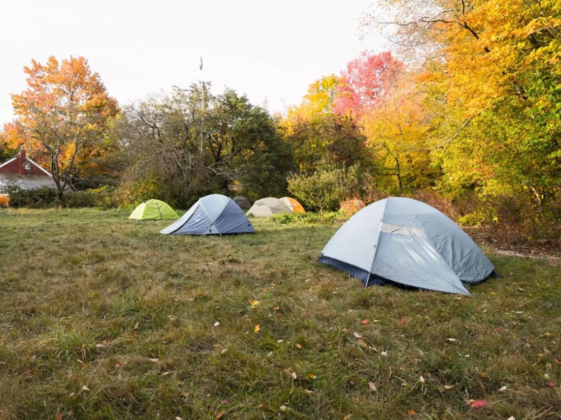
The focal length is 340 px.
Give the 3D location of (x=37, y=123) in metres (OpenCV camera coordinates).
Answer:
(-13.18, -4.68, 18.00)

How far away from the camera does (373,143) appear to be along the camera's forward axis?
21317 mm

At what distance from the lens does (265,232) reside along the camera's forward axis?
10841 mm

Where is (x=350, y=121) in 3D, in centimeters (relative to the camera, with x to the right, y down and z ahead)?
(465, -594, 2303)

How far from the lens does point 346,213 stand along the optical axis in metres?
15.3

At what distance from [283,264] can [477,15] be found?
7.20 m

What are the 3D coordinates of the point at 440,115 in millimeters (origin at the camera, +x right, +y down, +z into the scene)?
(6695, -3976, 14592)

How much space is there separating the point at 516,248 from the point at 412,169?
1315 centimetres

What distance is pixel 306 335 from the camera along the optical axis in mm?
3564

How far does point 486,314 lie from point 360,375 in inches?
86.1

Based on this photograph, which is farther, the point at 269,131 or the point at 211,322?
the point at 269,131

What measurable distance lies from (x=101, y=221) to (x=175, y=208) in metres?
6.29

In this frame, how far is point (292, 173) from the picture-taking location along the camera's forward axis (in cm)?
2064

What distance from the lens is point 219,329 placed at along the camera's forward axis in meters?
3.62

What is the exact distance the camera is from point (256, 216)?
1665 cm

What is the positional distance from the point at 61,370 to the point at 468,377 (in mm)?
3381

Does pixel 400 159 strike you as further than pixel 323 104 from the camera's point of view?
No

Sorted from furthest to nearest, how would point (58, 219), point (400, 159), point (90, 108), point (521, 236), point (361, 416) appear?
point (90, 108) > point (400, 159) > point (58, 219) > point (521, 236) > point (361, 416)

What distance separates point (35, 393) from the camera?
8.08 feet

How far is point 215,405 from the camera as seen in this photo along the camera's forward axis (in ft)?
8.19

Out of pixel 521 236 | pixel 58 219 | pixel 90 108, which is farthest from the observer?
pixel 90 108

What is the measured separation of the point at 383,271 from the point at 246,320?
97.9 inches

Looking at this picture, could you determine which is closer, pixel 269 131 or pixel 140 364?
pixel 140 364
